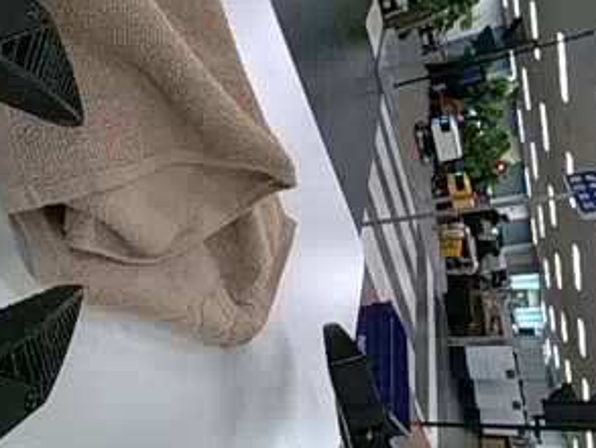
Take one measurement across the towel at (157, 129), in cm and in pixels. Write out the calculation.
Actual size ≈ 16.2 cm
Edges: (18, 236), (241, 65)
Apparent size = √((241 − 18)² + (236 − 65)²) = 281 px
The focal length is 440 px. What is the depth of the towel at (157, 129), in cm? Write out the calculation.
Distance = focal length × actual size / apparent size = 440 × 16.2 / 281 = 25.4 cm
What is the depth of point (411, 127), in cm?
818.3
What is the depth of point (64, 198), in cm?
20.1
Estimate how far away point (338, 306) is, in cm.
62.9
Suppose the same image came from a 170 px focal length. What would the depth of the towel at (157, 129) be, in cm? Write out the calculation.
Distance = focal length × actual size / apparent size = 170 × 16.2 / 281 = 9.8 cm
